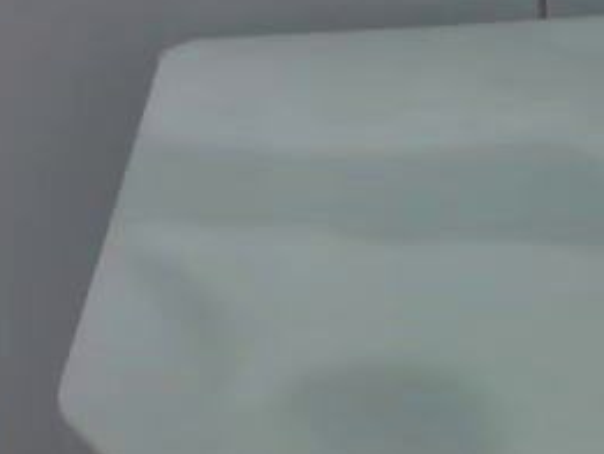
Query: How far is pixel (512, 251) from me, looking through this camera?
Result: ~57.7cm
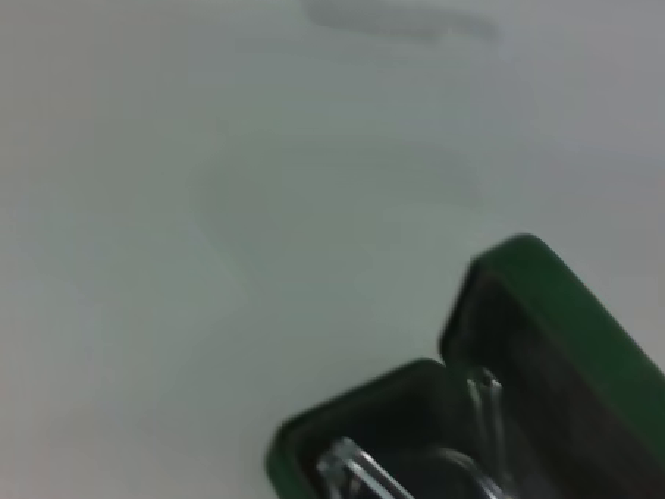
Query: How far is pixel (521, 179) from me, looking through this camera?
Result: ~37.1cm
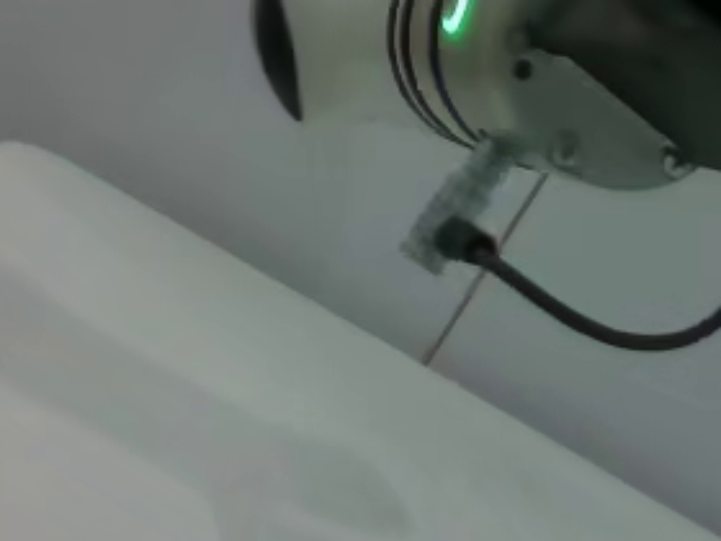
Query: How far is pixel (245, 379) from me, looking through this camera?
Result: ~64.9cm
